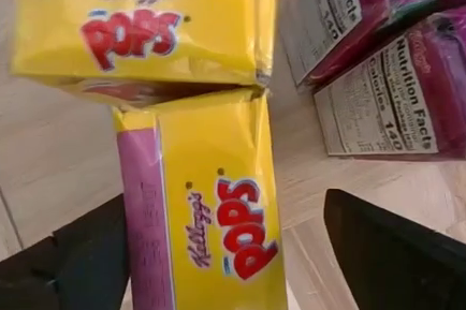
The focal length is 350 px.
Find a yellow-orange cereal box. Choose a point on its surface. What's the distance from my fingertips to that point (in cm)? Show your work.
Where the fingertips would meet: at (237, 204), depth ≈ 10.9 cm
Yellow-orange cereal box: at (204, 239), depth ≈ 8.6 cm
Ahead = object depth − fingertip depth = 8.6 − 10.9 = -2.3 cm
Right of the fingertips ≈ -1.0 cm
Down from the fingertips ≈ 0.5 cm
Total distance = √(ahead² + right² + down²) = √((-2.3)² + (-1.0)² + 0.5²) = 2.6 cm
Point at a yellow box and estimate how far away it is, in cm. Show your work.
Position in the image: (145, 29)
Edge pixels: (15, 28), (273, 28)
Apparent size = 273 − 15 = 258 px
Actual size ≈ 6.9 cm
Depth = focal length × actual size ÷ apparent size = 350 × 6.9 ÷ 258 = 9.4 cm
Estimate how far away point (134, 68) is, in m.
0.089
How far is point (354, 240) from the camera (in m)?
0.088
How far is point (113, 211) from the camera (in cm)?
8.6
